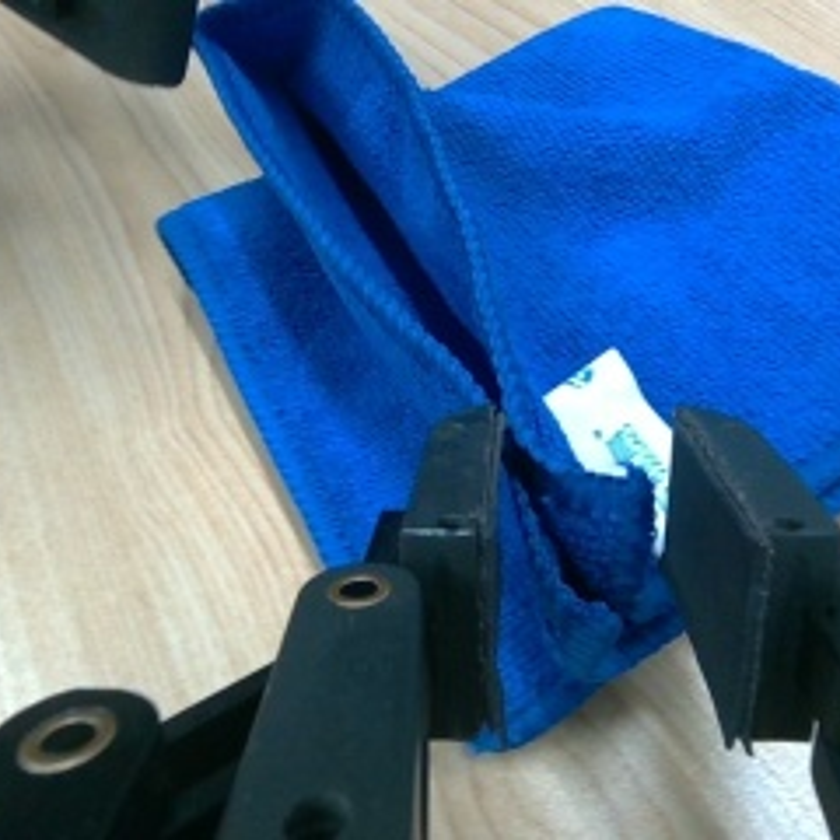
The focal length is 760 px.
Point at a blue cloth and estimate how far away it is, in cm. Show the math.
Position in the image: (642, 197)
Endpoints: (272, 448), (782, 67)
Apparent size = √((782 - 272)² + (448 - 67)²) = 637 px
Actual size ≈ 13.8 cm
Depth = focal length × actual size / apparent size = 760 × 13.8 / 637 = 16.5 cm
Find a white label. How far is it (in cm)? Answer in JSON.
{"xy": [617, 432], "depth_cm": 12.9}
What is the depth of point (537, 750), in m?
0.118
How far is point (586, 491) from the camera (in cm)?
9.3
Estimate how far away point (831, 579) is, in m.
0.070
